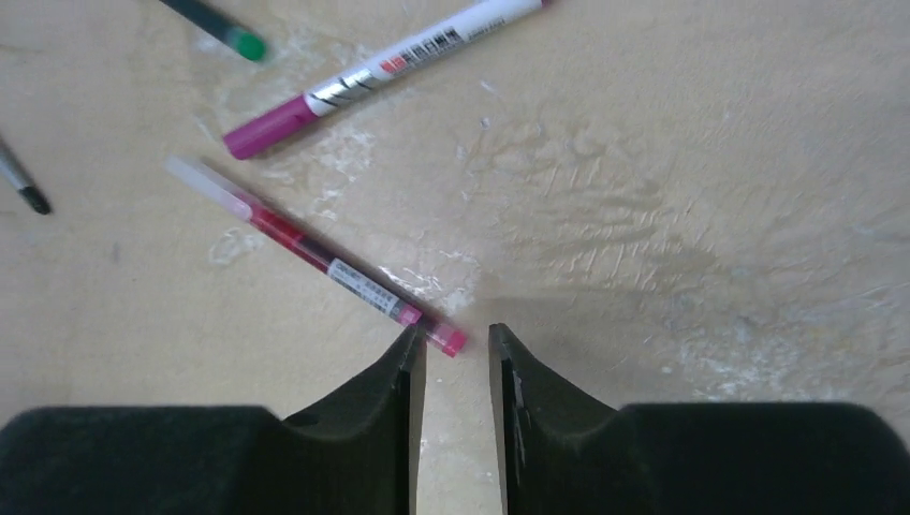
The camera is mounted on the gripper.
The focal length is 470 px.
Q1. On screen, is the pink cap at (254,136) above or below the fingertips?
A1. above

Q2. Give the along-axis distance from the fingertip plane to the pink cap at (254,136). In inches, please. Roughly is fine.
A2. 3

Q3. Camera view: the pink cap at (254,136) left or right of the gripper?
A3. left

